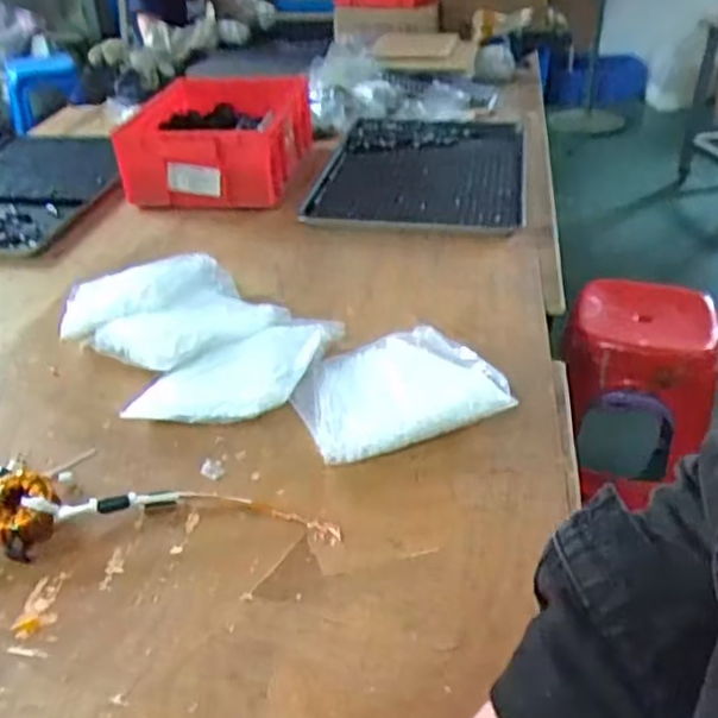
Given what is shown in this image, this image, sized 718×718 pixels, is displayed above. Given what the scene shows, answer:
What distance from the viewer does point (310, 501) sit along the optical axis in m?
0.762

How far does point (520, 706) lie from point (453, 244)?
95.6cm

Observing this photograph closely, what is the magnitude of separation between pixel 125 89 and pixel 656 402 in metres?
1.547

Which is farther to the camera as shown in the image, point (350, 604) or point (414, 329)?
point (414, 329)

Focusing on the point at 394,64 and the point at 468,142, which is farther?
the point at 394,64

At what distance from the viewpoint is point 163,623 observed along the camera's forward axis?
65.8 cm

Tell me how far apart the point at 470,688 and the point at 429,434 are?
0.964 ft

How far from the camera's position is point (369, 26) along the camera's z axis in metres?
2.188

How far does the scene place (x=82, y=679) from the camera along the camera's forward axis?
616mm

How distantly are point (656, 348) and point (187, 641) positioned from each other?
112.1cm

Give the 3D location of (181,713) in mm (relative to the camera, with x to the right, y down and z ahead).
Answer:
(-138, 275, 582)

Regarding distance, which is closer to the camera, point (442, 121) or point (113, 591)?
point (113, 591)

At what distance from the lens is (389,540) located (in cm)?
71.2

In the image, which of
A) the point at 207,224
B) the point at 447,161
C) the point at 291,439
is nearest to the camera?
the point at 291,439

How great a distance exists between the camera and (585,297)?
1617 millimetres

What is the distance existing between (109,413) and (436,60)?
1455 millimetres

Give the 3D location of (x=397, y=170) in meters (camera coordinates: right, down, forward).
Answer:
(0.077, -0.377, 1.507)

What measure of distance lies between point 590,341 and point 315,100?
834 mm

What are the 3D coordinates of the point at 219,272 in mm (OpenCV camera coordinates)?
(-203, -125, 1094)

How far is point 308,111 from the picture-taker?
163.6 cm

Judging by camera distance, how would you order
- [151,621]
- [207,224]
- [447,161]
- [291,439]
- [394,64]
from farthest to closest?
1. [394,64]
2. [447,161]
3. [207,224]
4. [291,439]
5. [151,621]

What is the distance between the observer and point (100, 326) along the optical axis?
100.1 cm

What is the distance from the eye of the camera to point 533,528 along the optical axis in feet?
2.377
